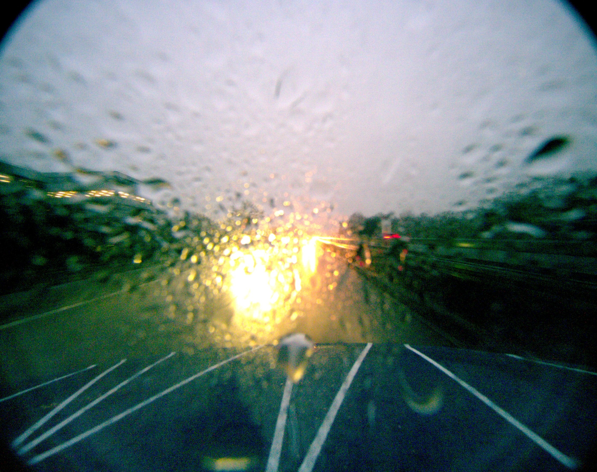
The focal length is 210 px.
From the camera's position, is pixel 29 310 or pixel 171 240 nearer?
pixel 29 310

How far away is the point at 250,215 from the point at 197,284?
124 feet

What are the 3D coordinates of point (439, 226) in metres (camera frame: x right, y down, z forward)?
(27.58, -2.28, 41.38)

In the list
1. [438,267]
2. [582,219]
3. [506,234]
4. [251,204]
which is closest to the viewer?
[438,267]

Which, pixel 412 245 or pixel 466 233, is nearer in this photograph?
pixel 412 245

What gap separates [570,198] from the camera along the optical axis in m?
39.9

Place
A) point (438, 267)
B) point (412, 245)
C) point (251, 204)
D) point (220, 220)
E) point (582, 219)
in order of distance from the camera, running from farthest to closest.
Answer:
point (220, 220), point (251, 204), point (582, 219), point (412, 245), point (438, 267)

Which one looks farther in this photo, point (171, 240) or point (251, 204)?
point (171, 240)

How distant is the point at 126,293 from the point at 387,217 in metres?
53.1

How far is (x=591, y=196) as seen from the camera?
37.3m

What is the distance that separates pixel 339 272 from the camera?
9.62 meters

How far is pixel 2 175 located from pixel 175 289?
105 ft

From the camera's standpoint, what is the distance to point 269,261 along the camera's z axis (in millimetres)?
14350

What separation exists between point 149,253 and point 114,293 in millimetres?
37403

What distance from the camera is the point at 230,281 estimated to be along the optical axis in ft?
27.2

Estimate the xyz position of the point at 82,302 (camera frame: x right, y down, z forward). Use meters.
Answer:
(-6.12, 1.81, 5.90)

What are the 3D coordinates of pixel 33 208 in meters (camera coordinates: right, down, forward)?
(-25.56, -2.86, 20.15)

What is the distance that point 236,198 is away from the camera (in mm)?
41505

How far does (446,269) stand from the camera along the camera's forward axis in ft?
16.9

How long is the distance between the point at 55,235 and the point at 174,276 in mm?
26071

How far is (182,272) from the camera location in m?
10.8

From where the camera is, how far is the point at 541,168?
2091 inches

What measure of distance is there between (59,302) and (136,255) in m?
35.3
